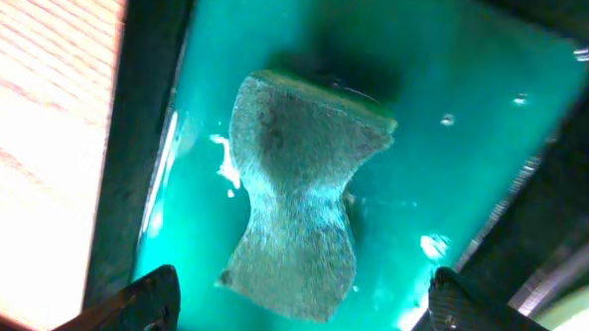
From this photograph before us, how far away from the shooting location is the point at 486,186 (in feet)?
0.51

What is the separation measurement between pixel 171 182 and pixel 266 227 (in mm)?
67

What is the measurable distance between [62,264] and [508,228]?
0.905 feet

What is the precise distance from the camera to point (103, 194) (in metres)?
0.15

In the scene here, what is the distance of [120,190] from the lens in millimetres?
161

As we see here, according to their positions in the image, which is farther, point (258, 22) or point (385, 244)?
point (385, 244)

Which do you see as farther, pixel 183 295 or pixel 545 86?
pixel 183 295

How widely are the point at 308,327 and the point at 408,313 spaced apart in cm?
6.4

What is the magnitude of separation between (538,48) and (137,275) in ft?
0.83

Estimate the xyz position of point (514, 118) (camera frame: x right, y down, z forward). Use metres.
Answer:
(0.101, -0.021, 0.144)

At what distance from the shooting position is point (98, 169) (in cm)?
19.2

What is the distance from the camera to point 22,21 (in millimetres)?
169

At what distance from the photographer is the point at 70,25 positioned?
165 mm

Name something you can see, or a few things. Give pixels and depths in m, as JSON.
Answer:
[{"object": "grey-green sponge", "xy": [302, 209], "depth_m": 0.146}]

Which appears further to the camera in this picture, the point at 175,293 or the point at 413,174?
the point at 413,174

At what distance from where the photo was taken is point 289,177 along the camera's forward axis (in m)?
0.14

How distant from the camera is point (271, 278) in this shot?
162mm

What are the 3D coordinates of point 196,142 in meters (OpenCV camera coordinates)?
(-0.052, -0.012, 0.173)
